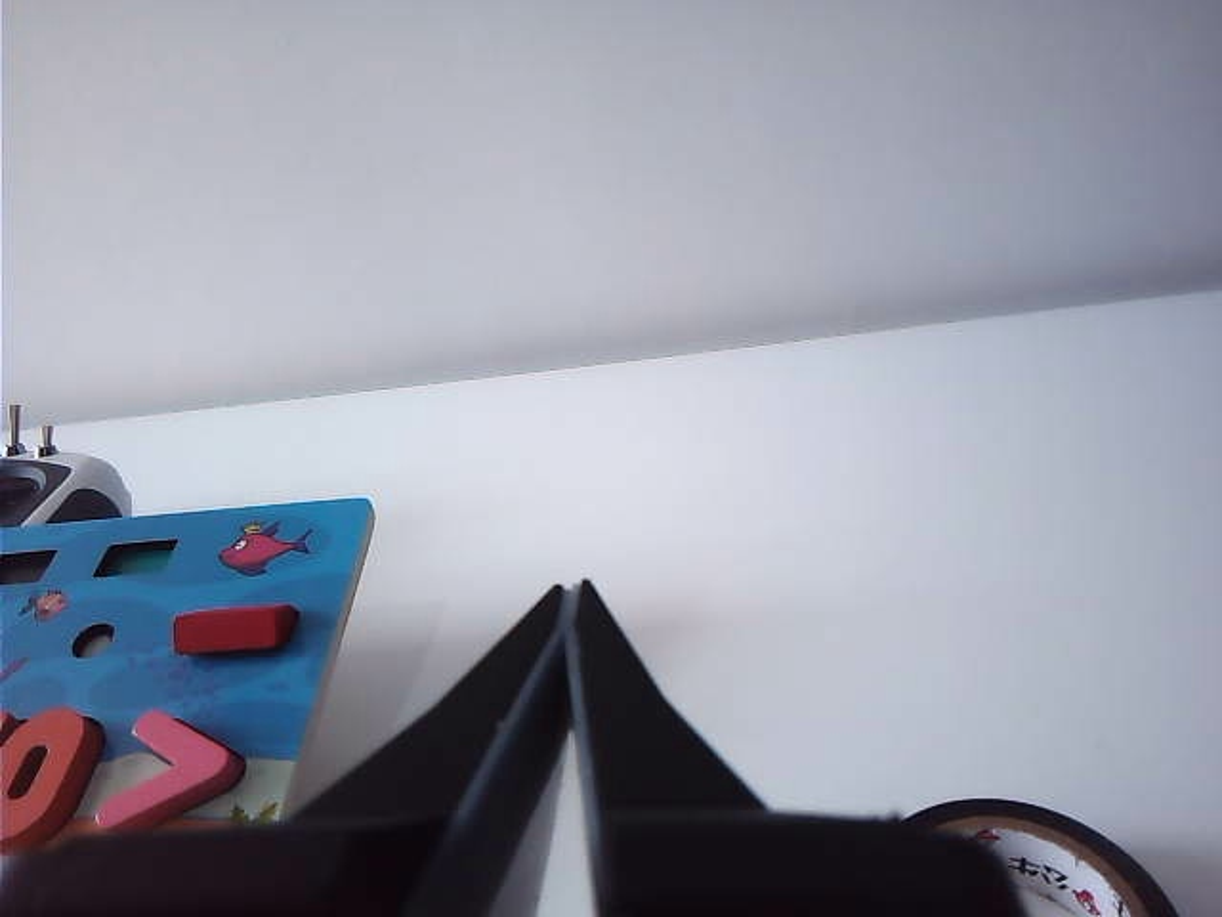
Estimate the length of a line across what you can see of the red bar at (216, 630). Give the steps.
Physical size: about 3.4 cm
Opposite edges: (173, 633), (295, 625)
Apparent size = sqrt((295 - 173)^2 + (633 - 625)^2) = 122 px
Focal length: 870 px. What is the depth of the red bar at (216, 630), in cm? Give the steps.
Depth = focal length * physical size / apparent size = 870 * 3.4 / 122 = 24.2 cm
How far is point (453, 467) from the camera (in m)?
0.435
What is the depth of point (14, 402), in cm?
59.0
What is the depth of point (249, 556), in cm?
27.5
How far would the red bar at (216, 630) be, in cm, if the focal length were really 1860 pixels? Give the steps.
Depth = focal length * physical size / apparent size = 1860 * 3.4 / 122 = 51.8 cm
